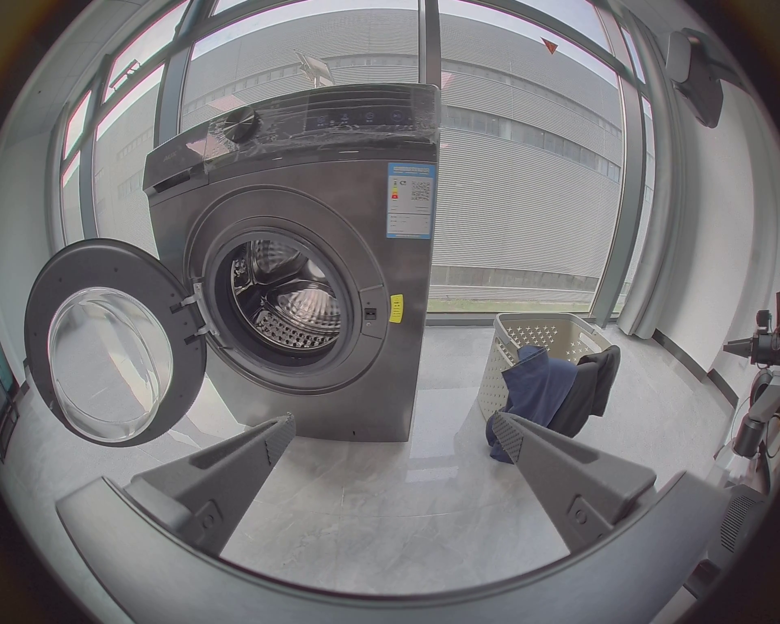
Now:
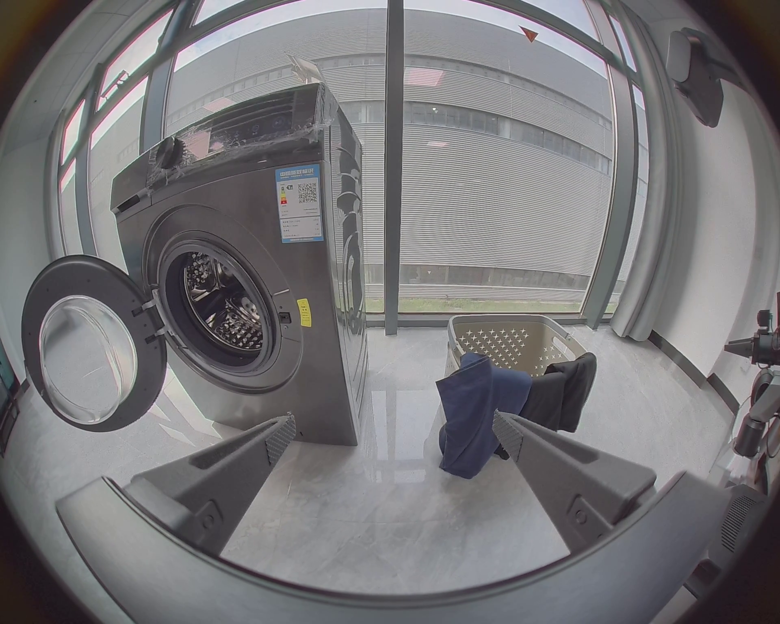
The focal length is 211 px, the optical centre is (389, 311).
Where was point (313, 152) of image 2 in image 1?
[427, 152]
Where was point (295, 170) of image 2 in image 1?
[410, 167]
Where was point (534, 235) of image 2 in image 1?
[550, 238]
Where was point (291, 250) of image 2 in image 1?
[393, 246]
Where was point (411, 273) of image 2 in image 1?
[437, 273]
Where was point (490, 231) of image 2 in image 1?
[512, 234]
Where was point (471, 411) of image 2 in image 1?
[531, 397]
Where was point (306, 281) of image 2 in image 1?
[404, 277]
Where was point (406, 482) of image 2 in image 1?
[458, 473]
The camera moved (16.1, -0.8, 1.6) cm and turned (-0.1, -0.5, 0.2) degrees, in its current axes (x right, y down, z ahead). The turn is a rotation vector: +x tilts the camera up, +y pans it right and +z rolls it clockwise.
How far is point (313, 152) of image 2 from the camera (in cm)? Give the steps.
Same point in image 1: (427, 152)
Lens distortion: too large to triangulate
Depth by eye ≈ 23.5 cm
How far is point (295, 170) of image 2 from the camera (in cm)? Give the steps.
Same point in image 1: (410, 167)
Lens distortion: too large to triangulate
Depth by eye ≈ 24.4 cm
